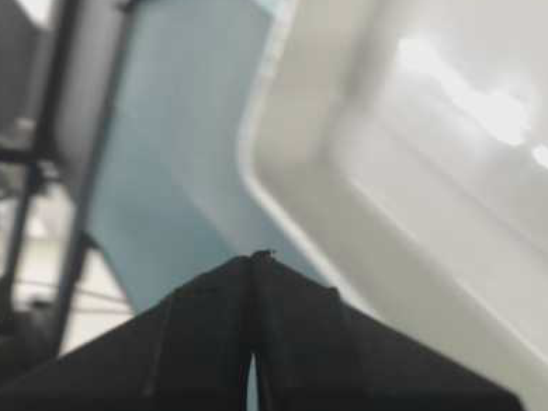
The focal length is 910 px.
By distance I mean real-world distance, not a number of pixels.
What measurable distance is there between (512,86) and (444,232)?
0.071m

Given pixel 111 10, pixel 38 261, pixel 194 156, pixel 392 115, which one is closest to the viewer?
pixel 392 115

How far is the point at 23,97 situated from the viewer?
1.790 meters

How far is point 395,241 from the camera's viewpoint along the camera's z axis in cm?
43.7

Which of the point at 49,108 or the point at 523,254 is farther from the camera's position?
the point at 49,108

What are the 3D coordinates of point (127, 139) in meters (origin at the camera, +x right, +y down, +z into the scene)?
(-0.117, -0.052, 0.726)

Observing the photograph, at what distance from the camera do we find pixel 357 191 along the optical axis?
0.469m

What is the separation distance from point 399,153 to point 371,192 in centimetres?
2.8

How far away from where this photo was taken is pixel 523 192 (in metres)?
0.379

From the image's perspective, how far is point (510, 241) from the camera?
15.09 inches

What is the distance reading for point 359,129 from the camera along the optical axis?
473mm

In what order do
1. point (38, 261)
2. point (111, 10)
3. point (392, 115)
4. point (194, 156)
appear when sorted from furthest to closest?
point (38, 261) > point (111, 10) > point (194, 156) > point (392, 115)

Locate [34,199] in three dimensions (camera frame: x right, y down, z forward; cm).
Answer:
(-24.8, -0.6, 93.9)

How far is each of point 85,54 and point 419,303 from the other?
51.1 cm

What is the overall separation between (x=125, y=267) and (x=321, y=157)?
0.284m

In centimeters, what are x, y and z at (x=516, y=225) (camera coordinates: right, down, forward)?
(10.0, 0.8, 38.1)

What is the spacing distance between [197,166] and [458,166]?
25.3 centimetres

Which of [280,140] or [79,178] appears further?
[79,178]

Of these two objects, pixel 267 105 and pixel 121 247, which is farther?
pixel 121 247

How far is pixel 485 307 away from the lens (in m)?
0.392

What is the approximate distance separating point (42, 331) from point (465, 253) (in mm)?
561

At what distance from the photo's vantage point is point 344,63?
0.479m

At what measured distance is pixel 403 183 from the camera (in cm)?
44.2
